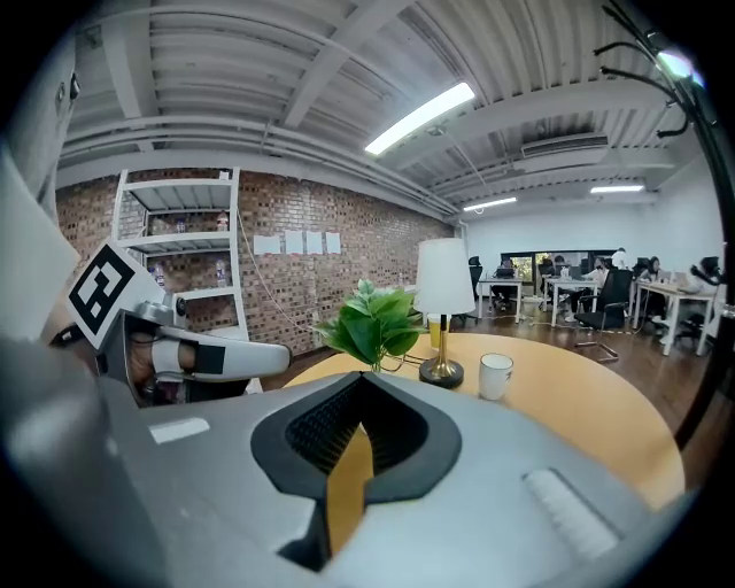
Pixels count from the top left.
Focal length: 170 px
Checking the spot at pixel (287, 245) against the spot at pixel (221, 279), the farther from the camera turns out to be the spot at pixel (287, 245).
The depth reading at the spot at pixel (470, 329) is 2.67 meters.
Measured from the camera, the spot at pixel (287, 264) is 2.03 meters away.
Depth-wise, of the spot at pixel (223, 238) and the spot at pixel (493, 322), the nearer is the spot at pixel (223, 238).
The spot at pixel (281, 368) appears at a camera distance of 0.12 meters.
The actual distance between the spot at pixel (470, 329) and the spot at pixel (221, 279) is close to 3.38 meters.
